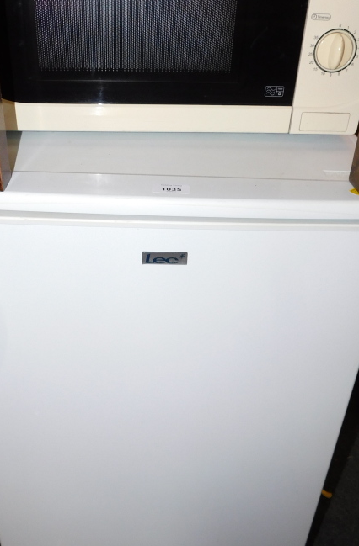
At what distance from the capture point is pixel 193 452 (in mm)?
985

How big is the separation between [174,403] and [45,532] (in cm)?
40

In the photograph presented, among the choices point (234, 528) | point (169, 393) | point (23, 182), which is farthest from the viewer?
point (234, 528)

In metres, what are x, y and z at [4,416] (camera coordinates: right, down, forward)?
(-0.28, 0.23, 0.93)

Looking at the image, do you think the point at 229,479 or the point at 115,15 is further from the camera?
the point at 229,479

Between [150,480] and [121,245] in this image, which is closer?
[121,245]

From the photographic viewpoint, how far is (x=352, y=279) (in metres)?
0.81

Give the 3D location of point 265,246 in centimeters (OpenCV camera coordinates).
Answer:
(11, -4, 77)

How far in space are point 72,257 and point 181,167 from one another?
8.1 inches

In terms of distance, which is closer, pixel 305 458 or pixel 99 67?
pixel 99 67

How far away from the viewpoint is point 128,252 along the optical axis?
77 centimetres

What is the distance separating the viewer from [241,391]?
0.91 meters

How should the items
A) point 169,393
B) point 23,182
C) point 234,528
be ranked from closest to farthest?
point 23,182 < point 169,393 < point 234,528

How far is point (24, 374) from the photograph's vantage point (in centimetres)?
88

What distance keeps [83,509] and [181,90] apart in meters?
0.75

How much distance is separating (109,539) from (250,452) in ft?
1.13

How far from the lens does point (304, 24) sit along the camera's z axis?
31.5 inches

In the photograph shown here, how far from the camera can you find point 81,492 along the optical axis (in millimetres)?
1029

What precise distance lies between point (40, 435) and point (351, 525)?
916 millimetres

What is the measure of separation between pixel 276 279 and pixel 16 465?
0.55 m

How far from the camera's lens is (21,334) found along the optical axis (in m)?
0.84

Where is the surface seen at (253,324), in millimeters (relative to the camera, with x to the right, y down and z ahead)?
(107, 75, 843)

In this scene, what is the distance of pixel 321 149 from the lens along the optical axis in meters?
0.91
